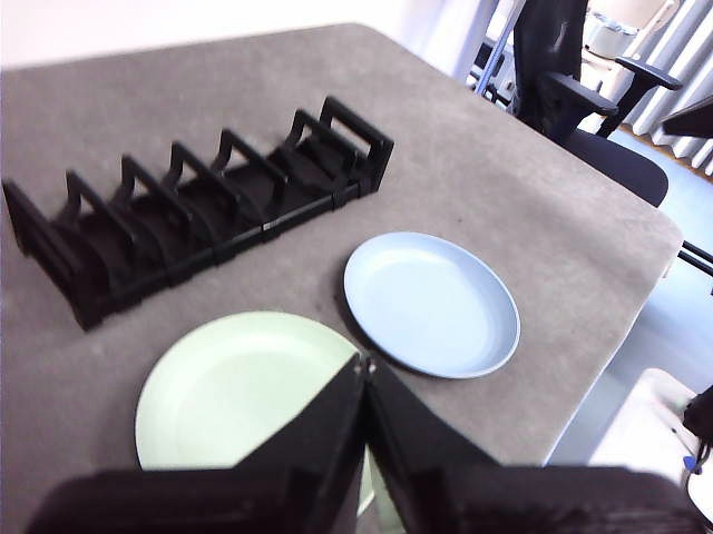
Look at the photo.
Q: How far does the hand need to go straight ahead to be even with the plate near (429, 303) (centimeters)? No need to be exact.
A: 40cm
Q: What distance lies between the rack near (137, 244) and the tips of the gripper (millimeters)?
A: 355mm
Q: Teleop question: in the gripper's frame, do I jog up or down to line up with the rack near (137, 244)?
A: down
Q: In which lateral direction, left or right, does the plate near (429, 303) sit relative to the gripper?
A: right
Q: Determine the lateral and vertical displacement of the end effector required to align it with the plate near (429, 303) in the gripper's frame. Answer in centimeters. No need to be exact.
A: 7cm right; 16cm down
